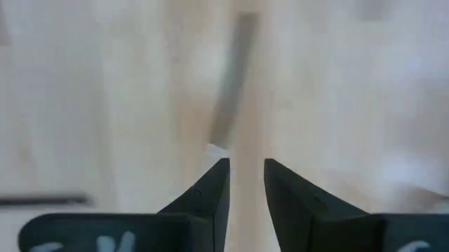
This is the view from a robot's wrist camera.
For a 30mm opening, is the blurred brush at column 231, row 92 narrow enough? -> yep
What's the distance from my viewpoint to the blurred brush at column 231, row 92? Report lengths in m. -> 0.179m from the camera.
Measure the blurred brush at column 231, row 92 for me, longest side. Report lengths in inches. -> I'd say 4.2in.
